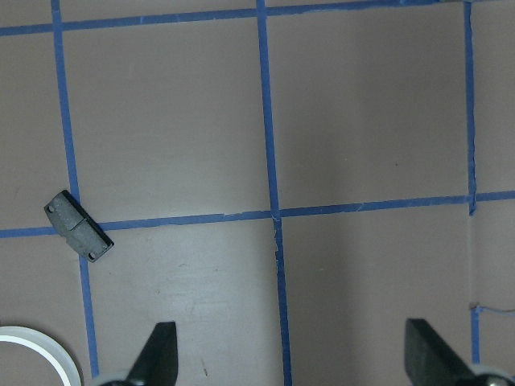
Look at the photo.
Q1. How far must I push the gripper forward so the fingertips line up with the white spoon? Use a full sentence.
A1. I don't see any white spoon in this image.

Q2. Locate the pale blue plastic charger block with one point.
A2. This photo doesn't show any pale blue plastic charger block.

